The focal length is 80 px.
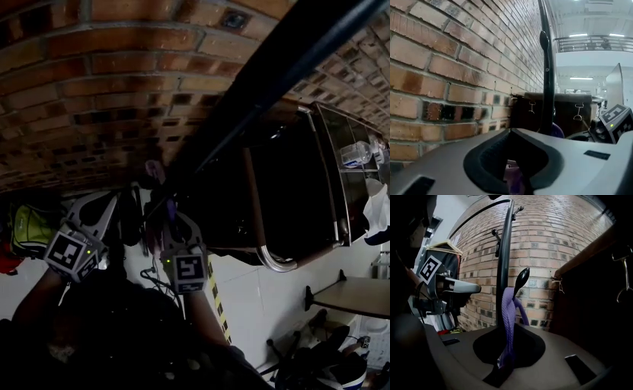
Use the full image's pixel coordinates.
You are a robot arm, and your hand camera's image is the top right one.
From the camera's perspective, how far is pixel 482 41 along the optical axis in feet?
0.864

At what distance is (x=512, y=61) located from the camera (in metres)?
0.440

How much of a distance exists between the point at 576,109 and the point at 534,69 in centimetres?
58.1

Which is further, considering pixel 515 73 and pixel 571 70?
pixel 571 70

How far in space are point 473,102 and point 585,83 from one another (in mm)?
5479

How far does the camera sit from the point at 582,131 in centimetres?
25.4

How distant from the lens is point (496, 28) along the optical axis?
30.4 cm

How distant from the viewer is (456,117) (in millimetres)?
226

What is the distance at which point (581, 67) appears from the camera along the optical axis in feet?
8.578

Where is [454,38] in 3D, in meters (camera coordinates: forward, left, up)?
(0.179, 0.173, 0.171)

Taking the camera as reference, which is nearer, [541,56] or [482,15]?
[482,15]

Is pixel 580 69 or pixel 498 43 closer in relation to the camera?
pixel 498 43

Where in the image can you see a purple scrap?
[512,179]

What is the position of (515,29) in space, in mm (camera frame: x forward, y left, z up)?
(424, -23, 430)

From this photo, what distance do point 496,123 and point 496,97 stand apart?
124 mm

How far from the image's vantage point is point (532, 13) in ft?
2.226

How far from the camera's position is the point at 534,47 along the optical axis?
73.7 centimetres

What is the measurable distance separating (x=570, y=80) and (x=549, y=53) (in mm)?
4873
